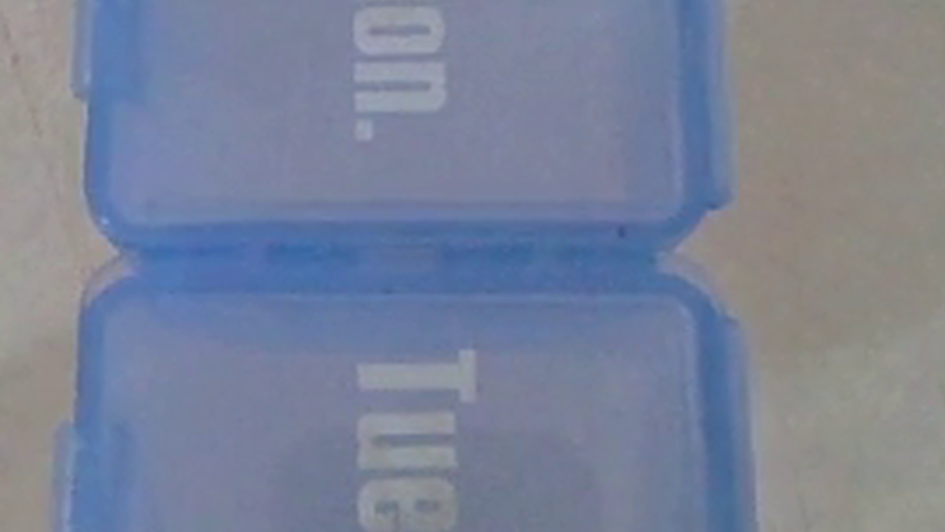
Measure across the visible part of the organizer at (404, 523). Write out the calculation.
True size: about 3.9 cm
Edge pixels: (57, 481), (747, 481)
Apparent size = 747 - 57 = 690 px
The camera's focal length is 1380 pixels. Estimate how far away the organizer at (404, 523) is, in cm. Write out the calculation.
Distance from the camera = focal length * true size / apparent size = 1380 * 3.9 / 690 = 7.8 cm
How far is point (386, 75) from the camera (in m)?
0.08
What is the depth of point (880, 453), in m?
0.20
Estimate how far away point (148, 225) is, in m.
0.08
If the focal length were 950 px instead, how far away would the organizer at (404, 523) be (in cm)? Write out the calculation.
Distance from the camera = focal length * true size / apparent size = 950 * 3.9 / 690 = 5.4 cm
